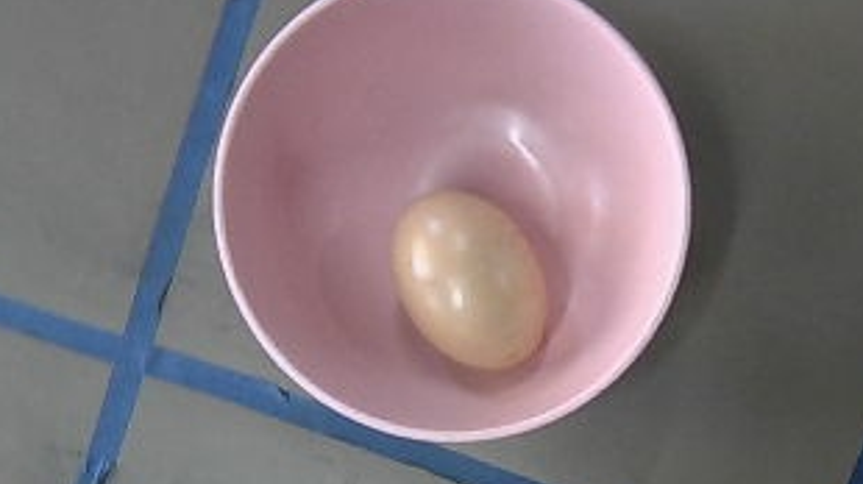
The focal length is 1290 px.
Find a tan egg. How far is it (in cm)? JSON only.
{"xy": [463, 260], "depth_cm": 38.0}
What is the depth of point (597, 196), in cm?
40.2
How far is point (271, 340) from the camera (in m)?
0.365
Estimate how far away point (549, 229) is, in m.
0.410
